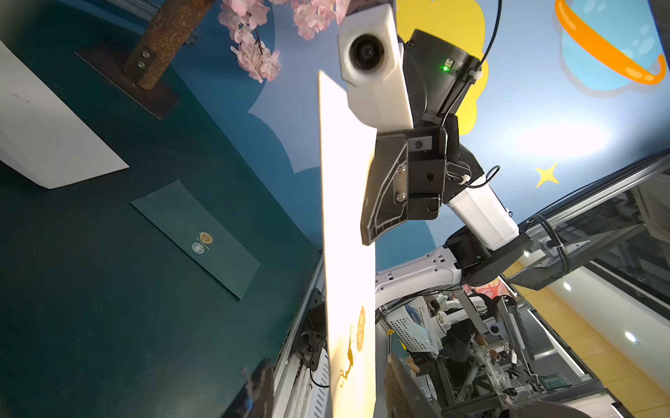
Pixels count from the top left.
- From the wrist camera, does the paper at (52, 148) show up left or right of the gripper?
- Left.
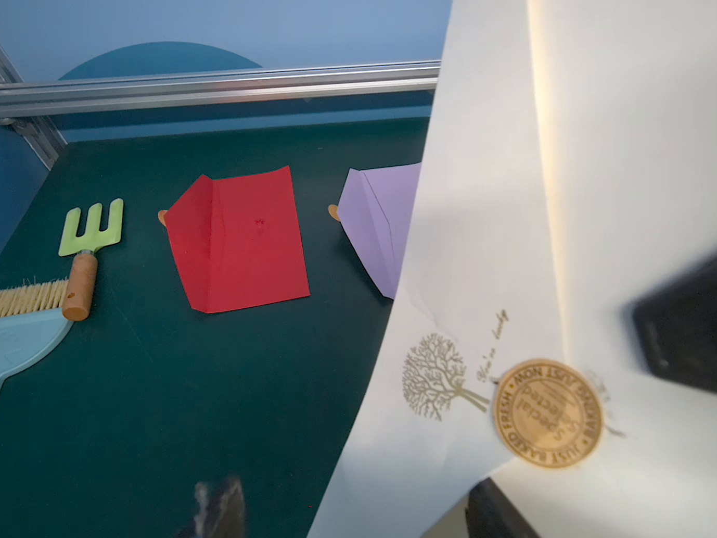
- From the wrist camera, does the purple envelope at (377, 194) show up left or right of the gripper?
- Right.
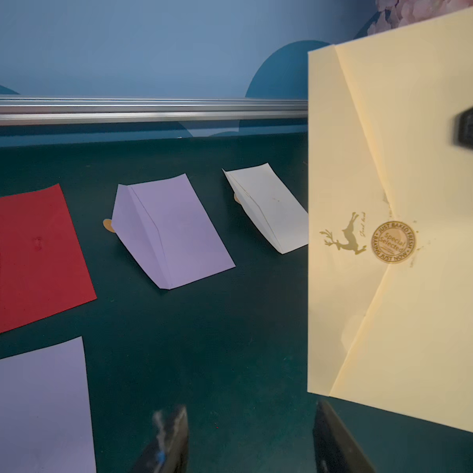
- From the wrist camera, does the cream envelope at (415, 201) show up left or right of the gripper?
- Right.
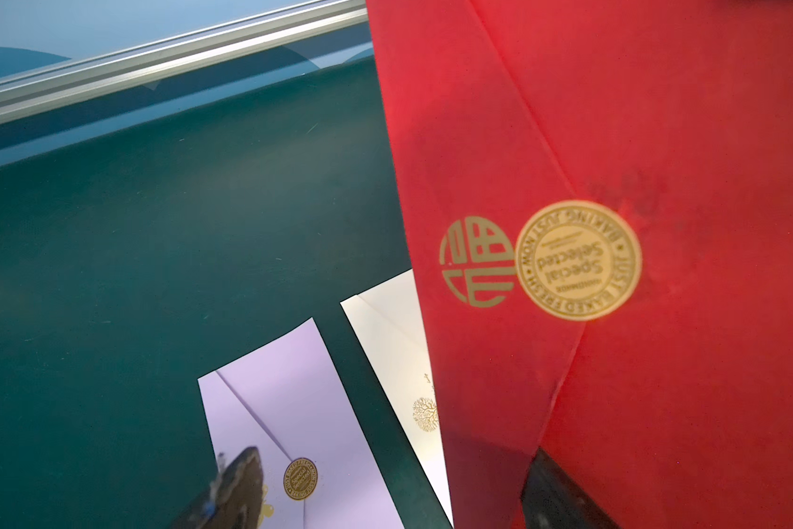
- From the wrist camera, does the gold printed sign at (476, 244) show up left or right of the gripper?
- Right.
